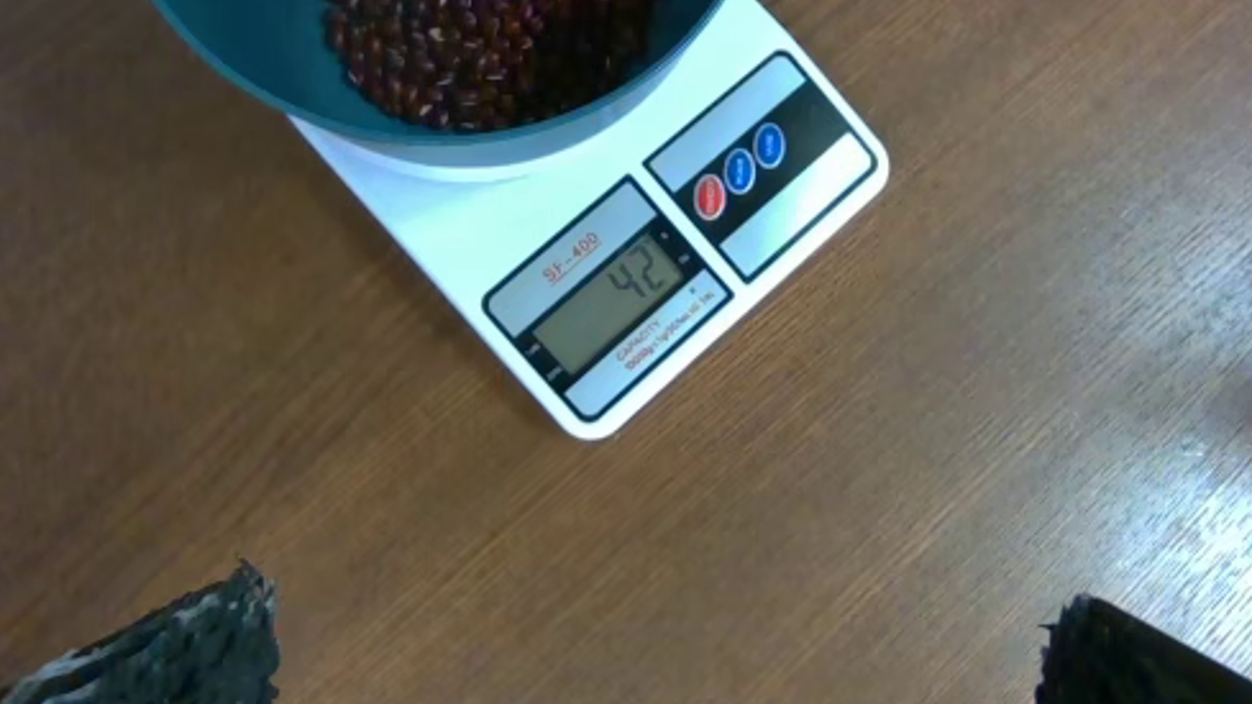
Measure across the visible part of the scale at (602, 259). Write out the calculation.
Actual size ≈ 15.1 cm
Edges: (441, 289), (761, 8)
Apparent size = √((761 − 441)² + (289 − 8)²) = 426 px
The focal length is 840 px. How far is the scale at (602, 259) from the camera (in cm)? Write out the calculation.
Distance = focal length × actual size ÷ apparent size = 840 × 15.1 ÷ 426 = 29.8 cm
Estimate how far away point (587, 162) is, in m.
0.287
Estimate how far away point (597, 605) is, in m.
0.288
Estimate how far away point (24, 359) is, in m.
0.287
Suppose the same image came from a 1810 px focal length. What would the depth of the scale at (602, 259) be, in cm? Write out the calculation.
Distance = focal length × actual size ÷ apparent size = 1810 × 15.1 ÷ 426 = 64.2 cm
